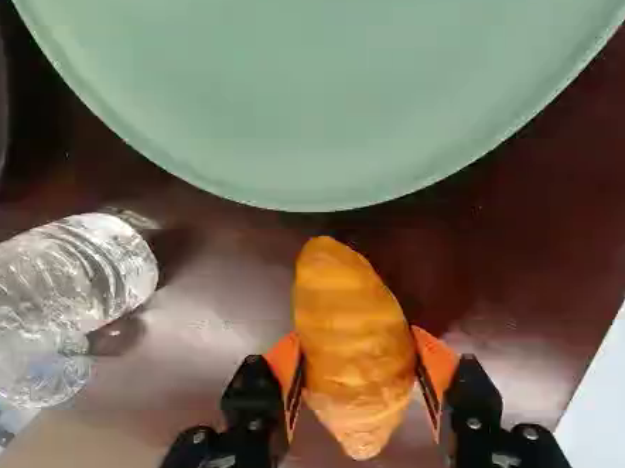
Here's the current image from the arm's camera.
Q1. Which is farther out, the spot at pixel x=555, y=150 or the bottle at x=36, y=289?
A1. The bottle at x=36, y=289.

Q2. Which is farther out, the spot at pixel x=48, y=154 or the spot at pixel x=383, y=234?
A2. The spot at pixel x=48, y=154.

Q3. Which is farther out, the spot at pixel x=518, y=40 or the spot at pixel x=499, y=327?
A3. The spot at pixel x=499, y=327.

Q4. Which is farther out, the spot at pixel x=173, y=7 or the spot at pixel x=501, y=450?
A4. The spot at pixel x=173, y=7.

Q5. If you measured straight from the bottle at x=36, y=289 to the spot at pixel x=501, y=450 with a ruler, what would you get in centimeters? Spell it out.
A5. Twenty-one centimetres.

